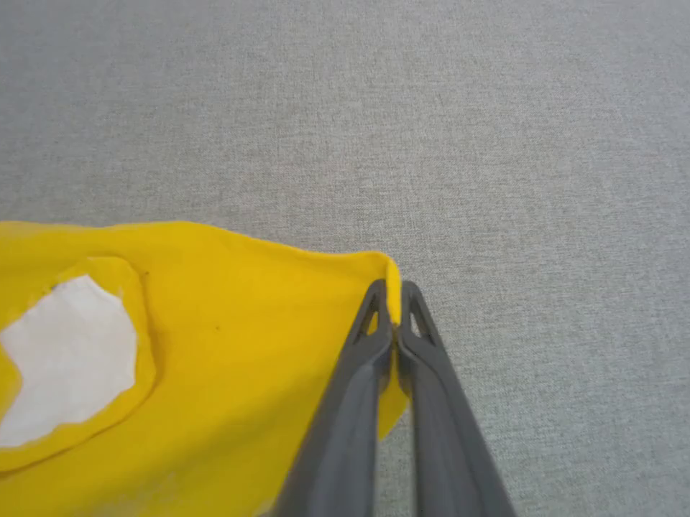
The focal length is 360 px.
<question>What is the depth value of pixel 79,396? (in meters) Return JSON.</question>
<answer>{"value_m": 0.145}</answer>
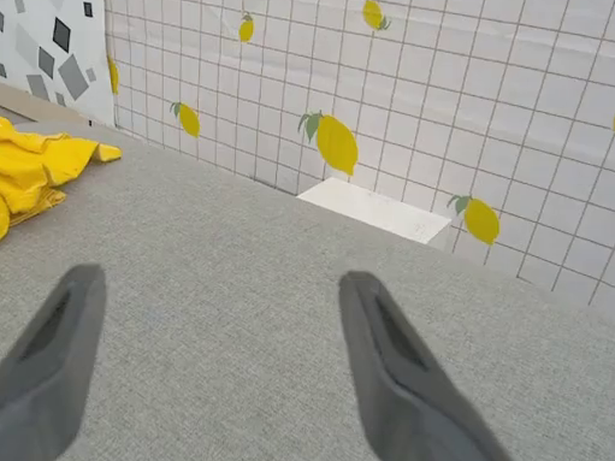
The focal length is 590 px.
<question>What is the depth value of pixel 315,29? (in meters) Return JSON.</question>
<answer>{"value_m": 0.944}</answer>
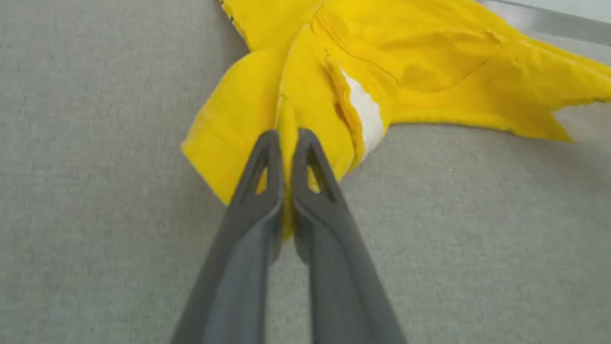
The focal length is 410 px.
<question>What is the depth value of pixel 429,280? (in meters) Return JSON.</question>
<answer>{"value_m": 0.224}</answer>
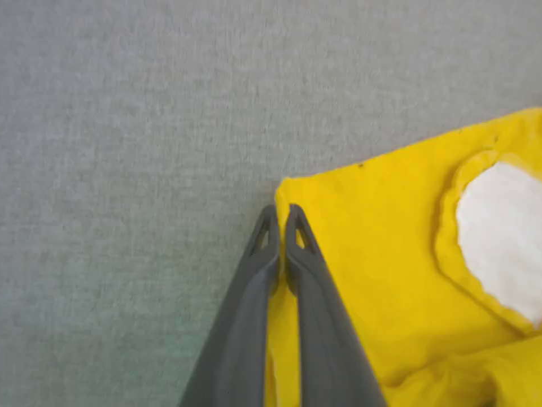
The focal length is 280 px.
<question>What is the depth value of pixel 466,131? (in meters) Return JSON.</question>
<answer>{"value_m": 0.134}</answer>
